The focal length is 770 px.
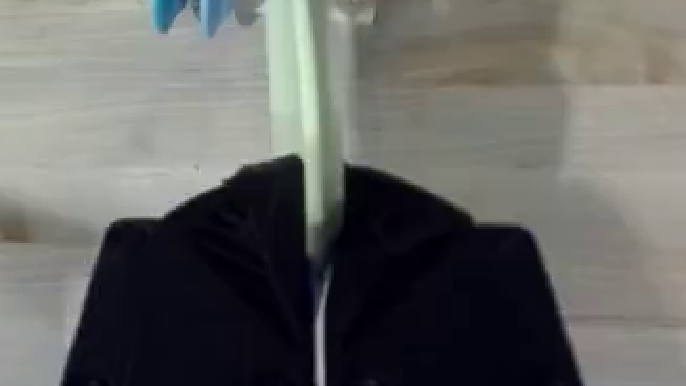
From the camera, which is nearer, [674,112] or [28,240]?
[674,112]

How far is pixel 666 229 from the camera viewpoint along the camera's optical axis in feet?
1.42

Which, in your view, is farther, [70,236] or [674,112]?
[70,236]

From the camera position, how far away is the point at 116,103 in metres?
0.44

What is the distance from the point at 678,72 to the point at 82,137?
338mm

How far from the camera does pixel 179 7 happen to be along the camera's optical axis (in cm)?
34.1

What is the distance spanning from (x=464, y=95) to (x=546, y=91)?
44 millimetres

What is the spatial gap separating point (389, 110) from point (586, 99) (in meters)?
0.11

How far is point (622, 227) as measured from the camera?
43.5cm

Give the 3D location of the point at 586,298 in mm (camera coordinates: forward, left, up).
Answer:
(444, -136, -59)

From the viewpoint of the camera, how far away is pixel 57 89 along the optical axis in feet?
1.45

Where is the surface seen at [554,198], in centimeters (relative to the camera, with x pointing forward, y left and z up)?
(43.5, -11.8, -0.2)

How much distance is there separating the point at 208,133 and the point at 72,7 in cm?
10.9

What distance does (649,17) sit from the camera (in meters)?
0.41

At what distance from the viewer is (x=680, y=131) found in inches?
16.67

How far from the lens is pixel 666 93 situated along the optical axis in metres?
0.42

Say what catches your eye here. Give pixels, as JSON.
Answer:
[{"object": "pale yellow-green plate", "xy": [303, 72]}]
